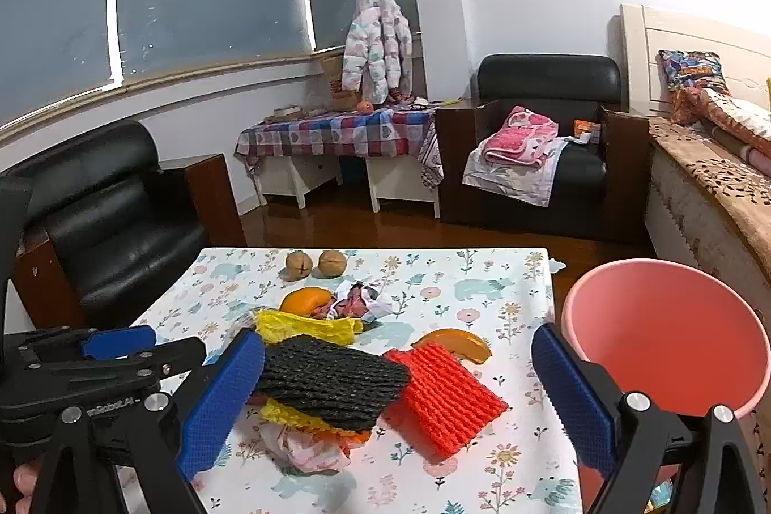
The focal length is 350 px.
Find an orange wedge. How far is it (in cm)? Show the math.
Position in the image: (456, 342)
Opposite edges: (424, 335), (492, 353)
Size in the image = sqrt((492 - 424)**2 + (353 - 335)**2) = 70 px
Real size ~ 6.1 cm
Distance = focal length * real size / size in the image = 350 * 6.1 / 70 = 30.5 cm
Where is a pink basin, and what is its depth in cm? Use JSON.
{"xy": [665, 338], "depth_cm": 30.9}
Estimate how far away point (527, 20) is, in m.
1.645
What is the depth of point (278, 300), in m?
0.400
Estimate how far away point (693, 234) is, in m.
0.677
